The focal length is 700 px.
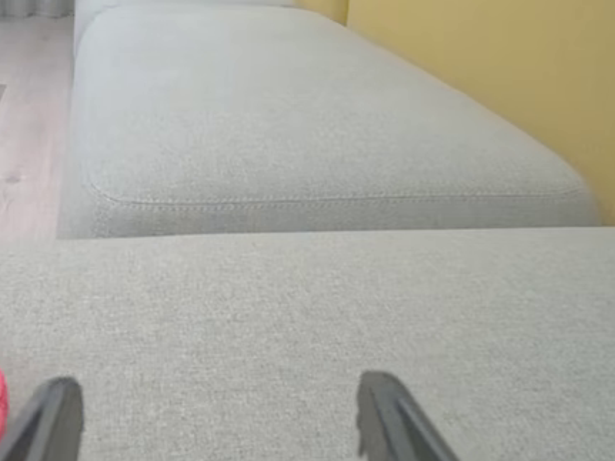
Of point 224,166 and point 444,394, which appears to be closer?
point 444,394

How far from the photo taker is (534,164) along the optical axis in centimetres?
79.7

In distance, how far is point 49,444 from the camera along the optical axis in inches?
3.27

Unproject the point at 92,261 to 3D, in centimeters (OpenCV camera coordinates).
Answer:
(-14.0, 1.9, 44.3)

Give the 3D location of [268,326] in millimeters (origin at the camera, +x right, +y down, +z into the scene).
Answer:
(-21, 51, 374)

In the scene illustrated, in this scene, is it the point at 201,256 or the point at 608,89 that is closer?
the point at 201,256

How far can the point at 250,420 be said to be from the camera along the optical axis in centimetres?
30.1

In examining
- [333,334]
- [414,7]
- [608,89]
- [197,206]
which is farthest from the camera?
[414,7]

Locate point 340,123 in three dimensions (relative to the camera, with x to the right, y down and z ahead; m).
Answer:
(0.033, -0.114, 0.794)

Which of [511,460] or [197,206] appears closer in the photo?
[511,460]

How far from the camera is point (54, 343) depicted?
0.344 m

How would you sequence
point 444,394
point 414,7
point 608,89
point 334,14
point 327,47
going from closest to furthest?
point 444,394 < point 608,89 < point 327,47 < point 414,7 < point 334,14

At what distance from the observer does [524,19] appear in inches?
39.61

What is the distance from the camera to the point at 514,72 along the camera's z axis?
1021 millimetres

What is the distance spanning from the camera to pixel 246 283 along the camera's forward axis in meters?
0.421

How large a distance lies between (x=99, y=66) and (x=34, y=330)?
0.797m

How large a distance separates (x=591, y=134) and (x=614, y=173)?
61mm

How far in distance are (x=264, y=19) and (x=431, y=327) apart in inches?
44.85

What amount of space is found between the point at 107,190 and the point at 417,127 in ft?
1.153

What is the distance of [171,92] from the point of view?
87.6cm

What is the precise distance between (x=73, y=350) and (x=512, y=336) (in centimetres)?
23.0

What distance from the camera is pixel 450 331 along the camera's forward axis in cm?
38.2

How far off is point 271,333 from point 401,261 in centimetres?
13.3
